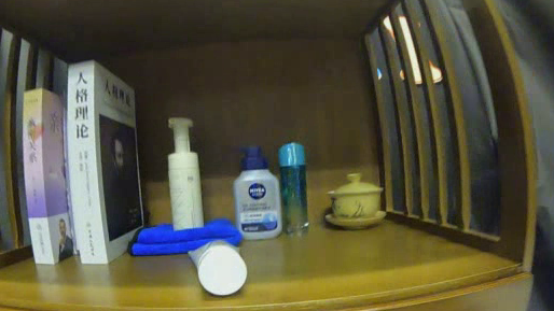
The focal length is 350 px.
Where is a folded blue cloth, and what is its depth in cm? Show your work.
Position in the image: (182, 236)
Endpoints: (135, 242), (240, 233)
Span in pixels = √((240 − 135)² + (242 − 233)²) = 105 px
Actual span ≈ 13.0 cm
Distance from the camera = focal length × actual span / span in pixels = 350 × 13.0 / 105 = 43.3 cm
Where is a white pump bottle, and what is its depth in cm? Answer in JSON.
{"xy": [183, 175], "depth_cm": 48.2}
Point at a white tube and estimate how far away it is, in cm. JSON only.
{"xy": [219, 266], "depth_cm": 25.0}
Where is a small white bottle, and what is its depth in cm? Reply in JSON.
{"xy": [259, 197], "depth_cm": 46.3}
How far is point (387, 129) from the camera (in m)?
0.530
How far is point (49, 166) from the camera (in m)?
0.384
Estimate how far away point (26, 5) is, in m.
0.329
